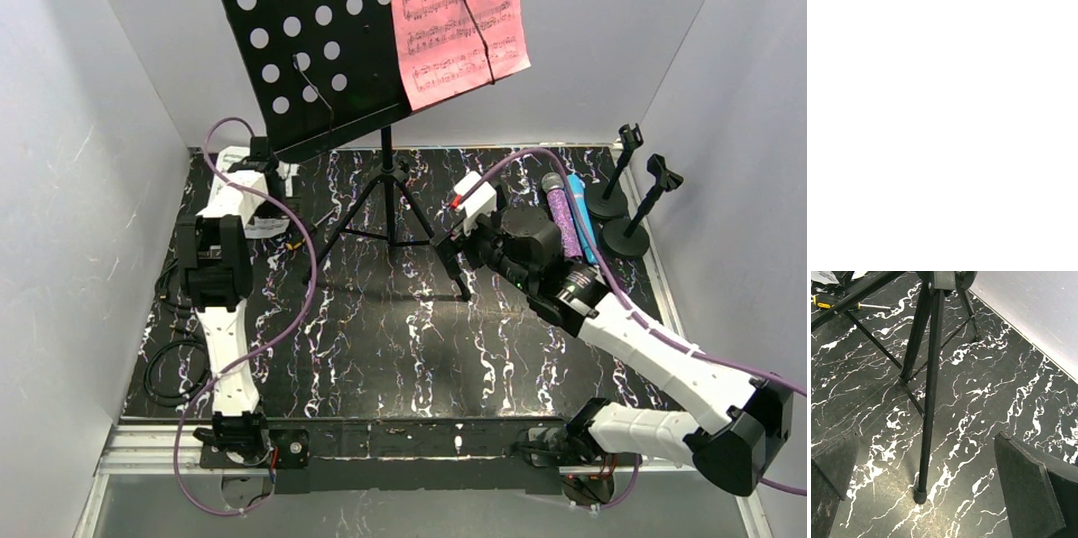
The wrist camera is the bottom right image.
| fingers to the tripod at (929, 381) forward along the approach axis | 0.117 metres. |
